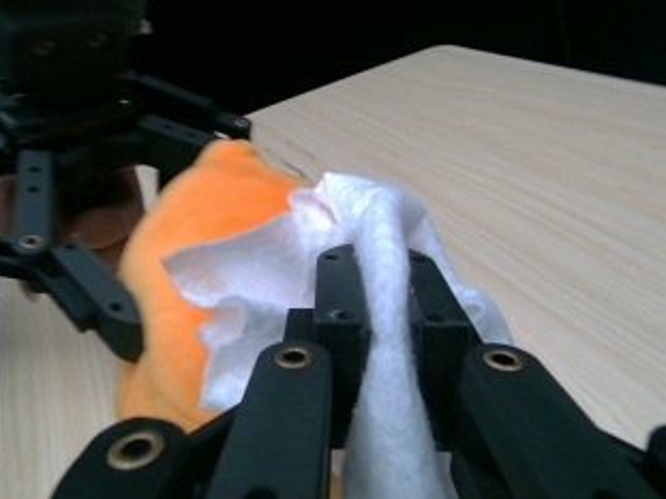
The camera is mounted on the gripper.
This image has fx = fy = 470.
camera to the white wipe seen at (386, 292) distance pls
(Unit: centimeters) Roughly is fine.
roughly 9 centimeters

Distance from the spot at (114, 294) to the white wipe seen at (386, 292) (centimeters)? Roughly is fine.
roughly 8 centimeters

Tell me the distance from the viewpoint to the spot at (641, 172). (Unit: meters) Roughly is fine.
roughly 0.34 meters

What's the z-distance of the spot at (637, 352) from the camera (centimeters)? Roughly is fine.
roughly 23 centimeters

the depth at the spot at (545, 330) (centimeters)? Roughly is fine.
roughly 25 centimeters

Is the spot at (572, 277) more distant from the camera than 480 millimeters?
no

